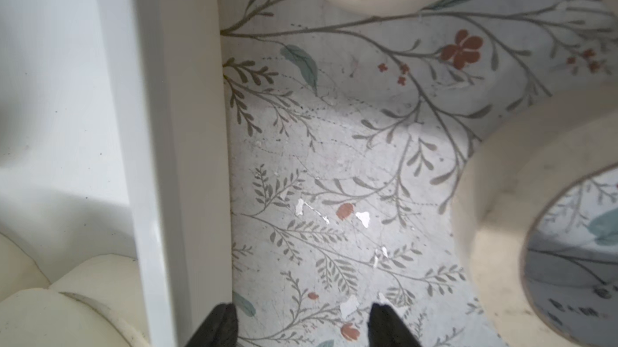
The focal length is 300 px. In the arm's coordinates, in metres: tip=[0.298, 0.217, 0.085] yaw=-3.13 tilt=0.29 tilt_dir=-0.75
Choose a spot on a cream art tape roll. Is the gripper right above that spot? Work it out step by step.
Cream art tape roll: pixel (596, 218)
Where the gripper would land: (337, 212)
Gap right in the picture: about 0.122 m
Gap up in the picture: about 0.010 m (as if seen from straight overhead; perspective puts the point's pixel below the landing spot)
Picture right, in the arm's axes = (cos(yaw), sin(yaw)) = (cos(-3.13), sin(-3.13)) = (-1.000, -0.012)
Picture up, in the arm's axes = (-sin(yaw), cos(yaw)) = (0.012, -1.000)
Move = gap right * picture right + gap up * picture up = 0.122 * (-1.000, -0.012) + 0.010 * (0.012, -1.000) = (-0.122, -0.011) m
Target = tip + move = (0.298, 0.217) + (-0.122, -0.011) = (0.176, 0.206) m
Length of the move = sqrt((-0.122)^2 + (-0.011)^2) = 0.122 m
Lined up (within 0.02 m)? 0.122 >= 0.02, so no
